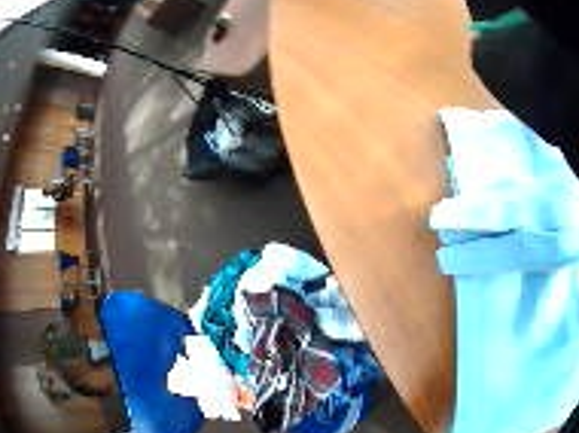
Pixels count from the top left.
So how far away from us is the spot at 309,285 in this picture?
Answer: Approximately 479 millimetres.
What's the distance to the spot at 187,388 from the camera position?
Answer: Approximately 434 millimetres.
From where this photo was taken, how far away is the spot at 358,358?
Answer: Approximately 379 millimetres.
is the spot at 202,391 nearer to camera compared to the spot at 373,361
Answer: Nope.
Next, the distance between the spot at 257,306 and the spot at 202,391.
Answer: Approximately 276 millimetres.
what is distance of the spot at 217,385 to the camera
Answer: Approximately 448 millimetres.
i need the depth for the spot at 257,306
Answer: Approximately 416 millimetres.
